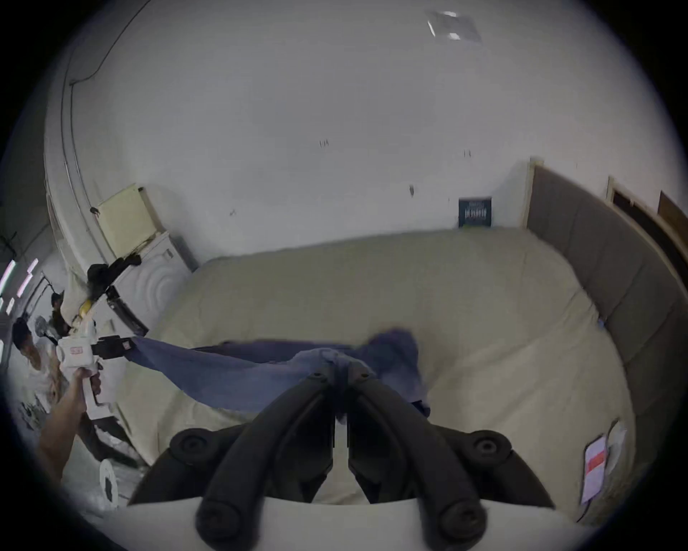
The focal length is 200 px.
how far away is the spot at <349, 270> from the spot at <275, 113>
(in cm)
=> About 78.2 centimetres
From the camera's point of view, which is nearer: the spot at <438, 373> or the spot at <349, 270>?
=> The spot at <438, 373>
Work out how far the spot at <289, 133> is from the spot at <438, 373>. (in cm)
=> About 102.9 centimetres
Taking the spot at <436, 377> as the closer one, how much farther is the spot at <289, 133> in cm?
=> About 36.9 centimetres
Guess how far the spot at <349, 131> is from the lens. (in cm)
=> About 71.7 centimetres
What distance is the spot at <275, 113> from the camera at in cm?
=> About 68.7 centimetres
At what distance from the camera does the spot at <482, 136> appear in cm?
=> About 60.4 centimetres
